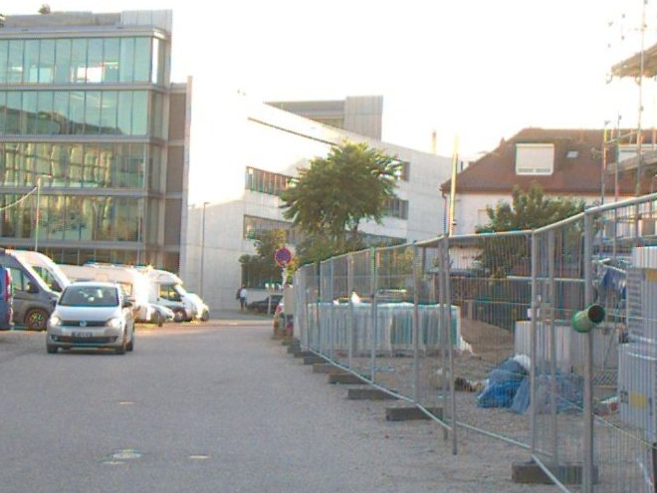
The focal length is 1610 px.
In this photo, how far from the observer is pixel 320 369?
94.9 feet

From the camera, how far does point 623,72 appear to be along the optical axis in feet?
110

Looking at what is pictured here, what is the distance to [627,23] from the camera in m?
34.7

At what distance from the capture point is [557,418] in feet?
39.5

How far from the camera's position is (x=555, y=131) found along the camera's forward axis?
75.7 meters

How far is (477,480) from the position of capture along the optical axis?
12926 mm

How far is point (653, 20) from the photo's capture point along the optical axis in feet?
104

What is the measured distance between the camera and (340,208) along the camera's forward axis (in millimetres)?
53698

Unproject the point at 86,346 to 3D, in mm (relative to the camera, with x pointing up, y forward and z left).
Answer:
(-2103, 35499, 5405)

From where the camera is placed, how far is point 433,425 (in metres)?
17.6
